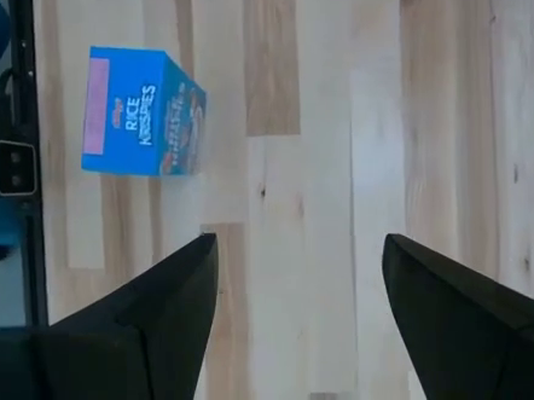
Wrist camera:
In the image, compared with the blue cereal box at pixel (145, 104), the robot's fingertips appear lower.
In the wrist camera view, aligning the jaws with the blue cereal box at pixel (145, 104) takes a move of 3 inches left and 1 inch up.
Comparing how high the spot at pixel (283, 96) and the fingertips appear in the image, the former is higher.
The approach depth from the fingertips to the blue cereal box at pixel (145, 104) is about 5 inches.
